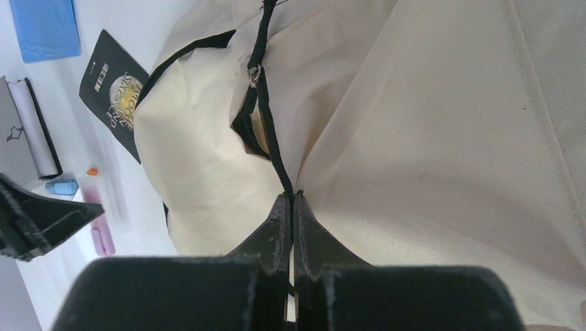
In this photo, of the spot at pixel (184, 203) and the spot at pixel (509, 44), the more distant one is the spot at pixel (184, 203).
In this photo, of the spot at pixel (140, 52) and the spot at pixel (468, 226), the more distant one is the spot at pixel (140, 52).
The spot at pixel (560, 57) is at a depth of 19.8 centimetres.
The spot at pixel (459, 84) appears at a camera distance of 22.5 centimetres.
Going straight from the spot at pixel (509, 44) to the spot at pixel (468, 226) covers 13.6 centimetres.
